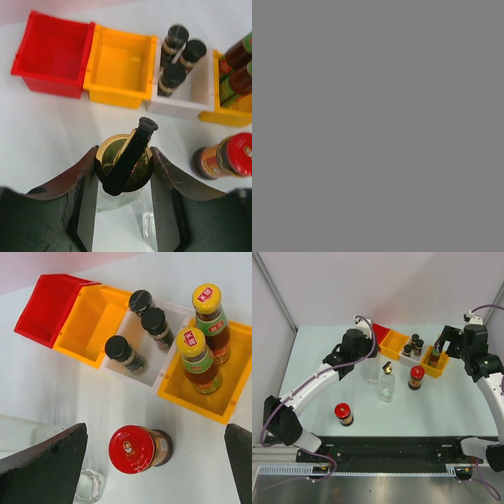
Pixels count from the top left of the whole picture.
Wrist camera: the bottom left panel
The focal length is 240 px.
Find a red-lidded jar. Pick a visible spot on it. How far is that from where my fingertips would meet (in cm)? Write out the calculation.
Where the fingertips would meet: at (155, 427), depth ≈ 14.9 cm
Red-lidded jar: at (137, 449), depth ≈ 32.0 cm
Ahead = object depth - fingertip depth = 32.0 - 14.9 = 17.1 cm
Right of the fingertips ≈ -2.6 cm
Down from the fingertips ≈ 4.8 cm
Total distance = √(ahead² + right² + down²) = √(17.1² + (-2.6)² + 4.8²) = 18.0 cm
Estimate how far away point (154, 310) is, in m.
0.382
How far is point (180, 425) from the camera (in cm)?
44.4
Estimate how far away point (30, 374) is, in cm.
57.5
